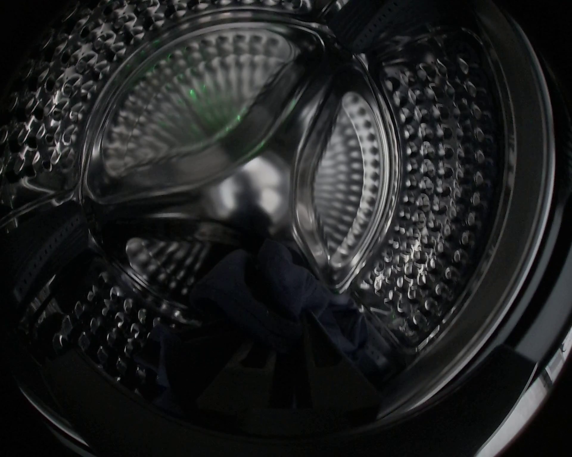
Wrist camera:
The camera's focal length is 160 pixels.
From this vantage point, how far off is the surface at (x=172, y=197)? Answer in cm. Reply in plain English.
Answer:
Roughly 15.6 centimetres from the viewpoint.
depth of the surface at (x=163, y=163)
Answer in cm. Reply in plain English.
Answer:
14.0 centimetres, roughly.
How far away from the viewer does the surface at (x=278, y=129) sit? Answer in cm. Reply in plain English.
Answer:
It's about 15.2 centimetres away.
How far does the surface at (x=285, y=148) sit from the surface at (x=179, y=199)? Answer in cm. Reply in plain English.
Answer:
Straight line: 13.5 centimetres.
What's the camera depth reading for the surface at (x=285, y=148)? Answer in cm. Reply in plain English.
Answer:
Somewhere near 16.0 centimetres.
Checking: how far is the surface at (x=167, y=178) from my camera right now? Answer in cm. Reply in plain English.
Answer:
Roughly 14.7 centimetres from the viewpoint.
